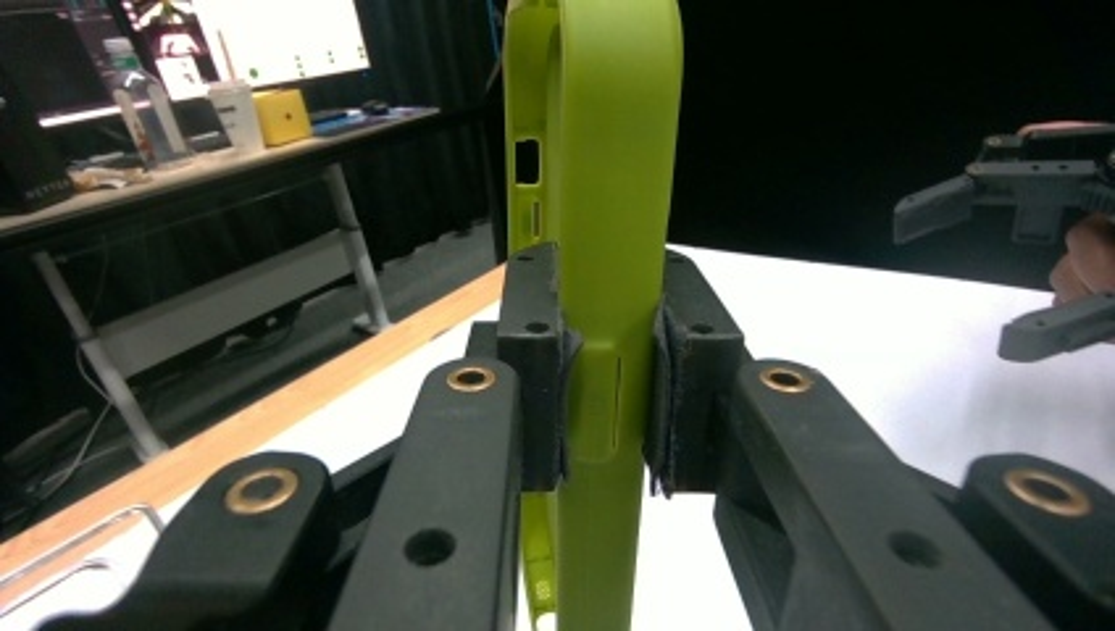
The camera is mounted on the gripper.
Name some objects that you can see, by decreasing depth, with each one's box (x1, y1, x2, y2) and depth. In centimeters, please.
- computer monitor: [121, 0, 371, 100]; 152.1 cm
- computer monitor: [0, 0, 124, 126]; 125.7 cm
- yellow box: [252, 89, 313, 147]; 125.3 cm
- white cup: [208, 79, 266, 155]; 117.4 cm
- clear plastic bottle: [105, 37, 192, 171]; 115.7 cm

